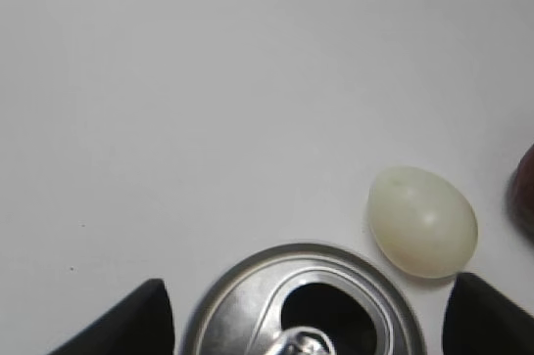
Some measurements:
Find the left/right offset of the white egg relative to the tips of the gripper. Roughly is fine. 5 cm to the right
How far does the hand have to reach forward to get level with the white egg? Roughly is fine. 9 cm
